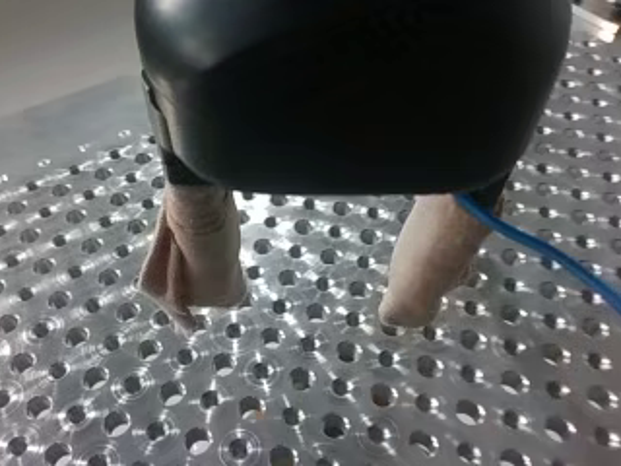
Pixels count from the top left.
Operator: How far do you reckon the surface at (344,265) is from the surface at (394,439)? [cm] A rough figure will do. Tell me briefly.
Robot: Straight line: 7 centimeters.
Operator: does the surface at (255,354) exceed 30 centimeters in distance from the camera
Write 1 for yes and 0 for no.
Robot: 0
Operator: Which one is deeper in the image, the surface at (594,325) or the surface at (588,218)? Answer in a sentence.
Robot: The surface at (588,218) is further.
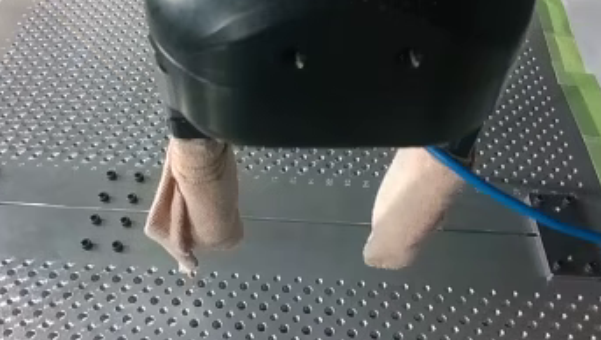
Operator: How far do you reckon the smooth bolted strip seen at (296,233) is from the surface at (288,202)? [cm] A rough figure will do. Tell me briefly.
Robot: Straight line: 4 centimeters.
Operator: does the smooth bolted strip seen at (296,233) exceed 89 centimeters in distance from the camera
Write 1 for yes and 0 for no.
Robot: 0
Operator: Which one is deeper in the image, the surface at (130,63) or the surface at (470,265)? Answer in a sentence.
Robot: The surface at (130,63) is further.
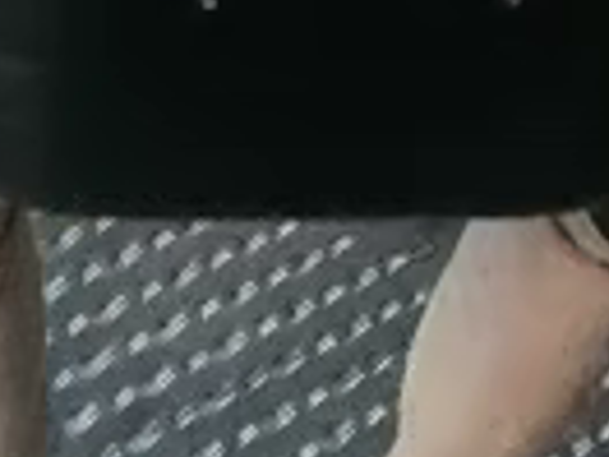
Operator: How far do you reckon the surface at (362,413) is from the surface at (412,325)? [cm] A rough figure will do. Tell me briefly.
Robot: Straight line: 4 centimeters.
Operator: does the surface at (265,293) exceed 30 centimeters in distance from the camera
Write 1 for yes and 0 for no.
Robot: 1
